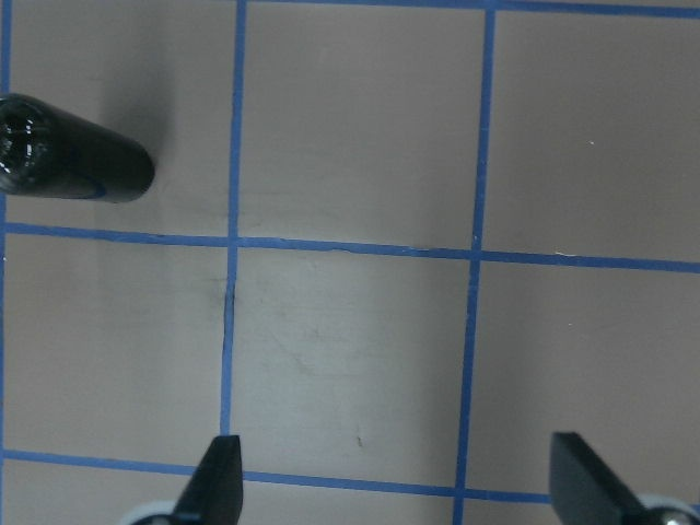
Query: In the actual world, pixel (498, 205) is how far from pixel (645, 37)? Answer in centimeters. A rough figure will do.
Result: about 21 cm
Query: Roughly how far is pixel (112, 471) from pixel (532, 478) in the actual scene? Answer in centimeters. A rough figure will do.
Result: about 43 cm
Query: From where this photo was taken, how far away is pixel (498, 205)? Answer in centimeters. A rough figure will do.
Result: about 49 cm
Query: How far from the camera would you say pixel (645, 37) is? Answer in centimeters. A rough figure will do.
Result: about 48 cm
